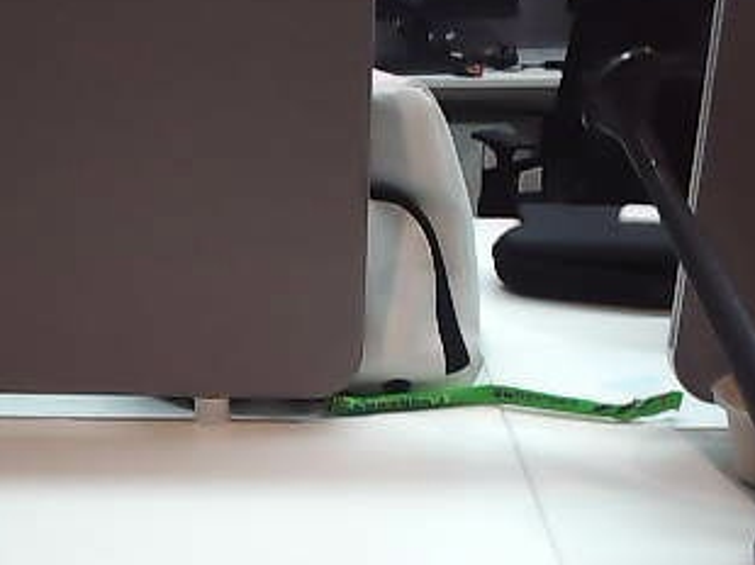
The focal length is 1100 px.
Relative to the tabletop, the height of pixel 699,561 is zero inches.
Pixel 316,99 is eight inches above the tabletop.
